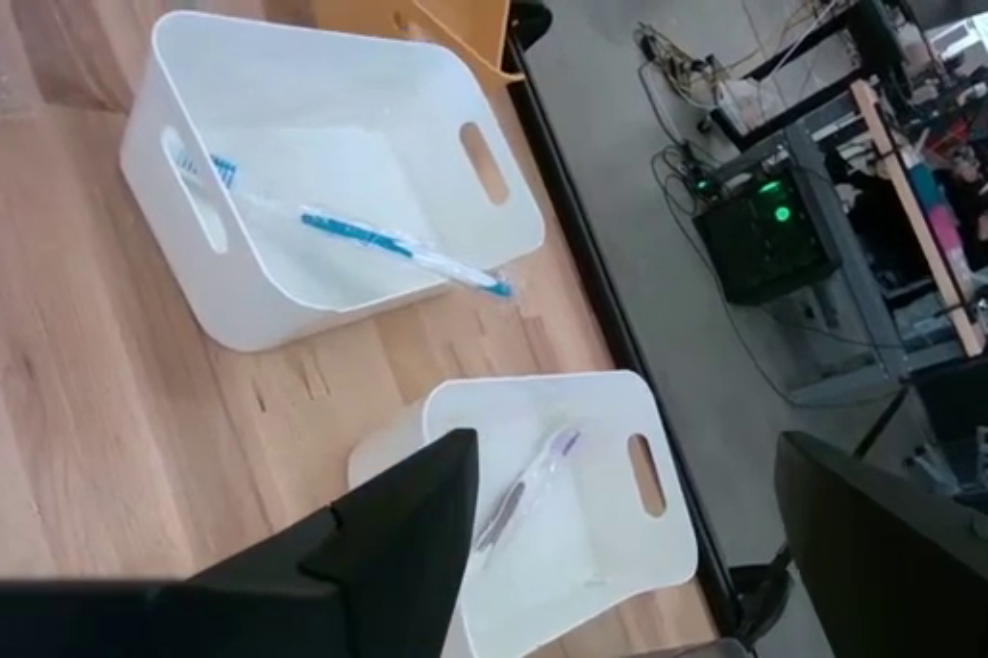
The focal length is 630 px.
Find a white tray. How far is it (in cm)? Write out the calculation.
Location: (320, 174)
Edge pixels: (145, 215), (477, 84)
Size in the image = √((477 − 145)² + (215 − 84)²) = 357 px
Real size ≈ 20.7 cm
Distance = focal length × real size ÷ size in the image = 630 × 20.7 ÷ 357 = 36.5 cm
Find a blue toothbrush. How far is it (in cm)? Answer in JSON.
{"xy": [368, 235], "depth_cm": 34.1}
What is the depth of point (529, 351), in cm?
47.6
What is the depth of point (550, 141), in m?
0.570
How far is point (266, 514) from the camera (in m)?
0.295
